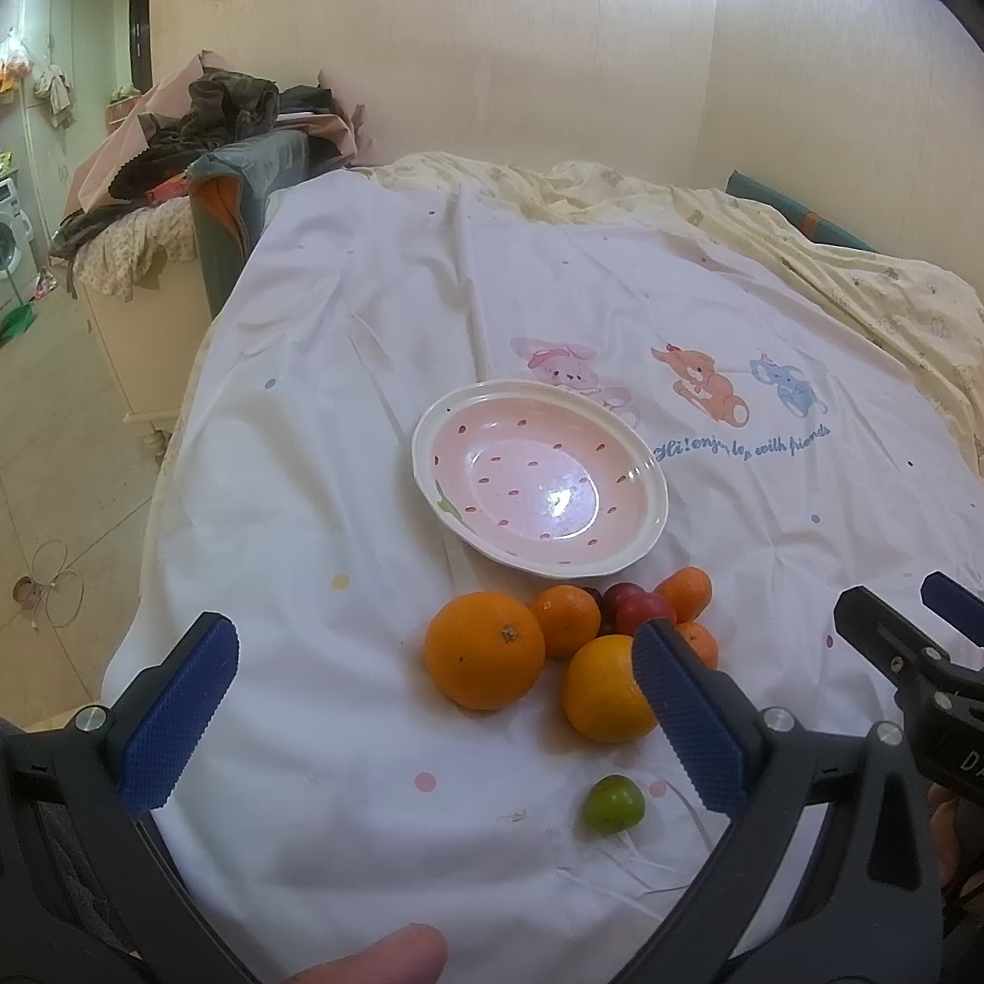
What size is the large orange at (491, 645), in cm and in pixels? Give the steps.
Real span ≈ 6.0 cm
Opposite edges: (431, 676), (537, 623)
Span in the image = sqrt((537 - 431)^2 + (676 - 623)^2) = 119 px
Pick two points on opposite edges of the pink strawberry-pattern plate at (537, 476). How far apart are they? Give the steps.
Real span ≈ 19.9 cm
Opposite edges: (413, 436), (665, 520)
Span in the image = sqrt((665 - 413)^2 + (520 - 436)^2) = 266 px
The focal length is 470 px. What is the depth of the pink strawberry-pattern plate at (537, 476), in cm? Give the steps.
Depth = focal length * real span / span in the image = 470 * 19.9 / 266 = 35.2 cm
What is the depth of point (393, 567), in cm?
28.2
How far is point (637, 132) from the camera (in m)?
1.28
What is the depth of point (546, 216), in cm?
83.6
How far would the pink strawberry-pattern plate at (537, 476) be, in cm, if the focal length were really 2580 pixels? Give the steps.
Depth = focal length * real span / span in the image = 2580 * 19.9 / 266 = 193.0 cm
